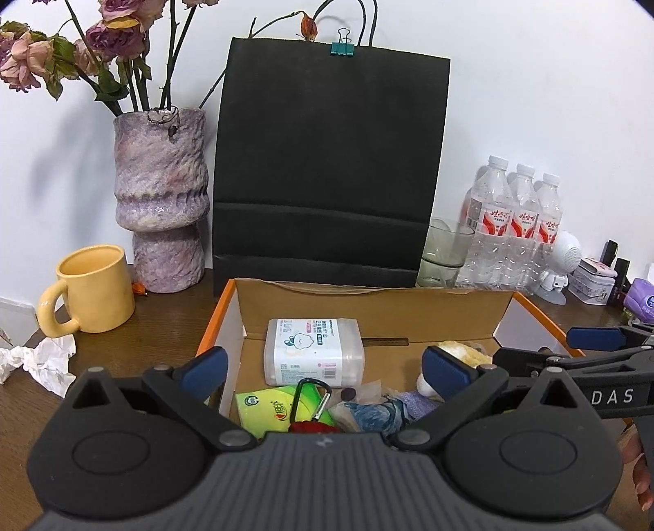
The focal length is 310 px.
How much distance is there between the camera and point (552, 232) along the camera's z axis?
0.422 meters

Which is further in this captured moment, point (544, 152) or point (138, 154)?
point (544, 152)

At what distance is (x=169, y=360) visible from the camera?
268mm

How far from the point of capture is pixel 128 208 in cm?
30.8

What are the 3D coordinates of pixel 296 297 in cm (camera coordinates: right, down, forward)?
(-2.8, 2.3, 29.7)

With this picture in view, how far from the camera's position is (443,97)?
0.277 metres

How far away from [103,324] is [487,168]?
1.933 feet

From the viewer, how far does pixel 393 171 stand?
31.9 centimetres

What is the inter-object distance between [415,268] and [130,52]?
1.336ft

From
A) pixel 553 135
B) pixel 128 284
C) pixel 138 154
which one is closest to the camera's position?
pixel 138 154

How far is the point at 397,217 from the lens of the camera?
0.340 meters

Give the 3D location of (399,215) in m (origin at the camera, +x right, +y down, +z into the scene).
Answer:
(0.085, -0.068, 0.338)

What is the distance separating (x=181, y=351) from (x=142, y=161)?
0.707ft

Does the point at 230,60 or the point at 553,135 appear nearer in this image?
the point at 230,60

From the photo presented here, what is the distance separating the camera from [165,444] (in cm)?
5.1

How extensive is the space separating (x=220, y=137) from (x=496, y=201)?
1.272ft

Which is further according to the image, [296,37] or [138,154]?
[296,37]

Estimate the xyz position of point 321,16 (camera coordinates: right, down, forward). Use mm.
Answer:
(-5, -369, 322)

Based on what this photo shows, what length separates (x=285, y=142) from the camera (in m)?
0.309

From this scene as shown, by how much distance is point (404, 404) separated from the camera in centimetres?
22.1

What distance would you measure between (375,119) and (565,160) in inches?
16.71

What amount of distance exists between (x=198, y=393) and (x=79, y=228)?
0.543 meters

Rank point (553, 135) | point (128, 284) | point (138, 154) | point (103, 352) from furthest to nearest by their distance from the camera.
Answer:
point (553, 135) → point (128, 284) → point (138, 154) → point (103, 352)
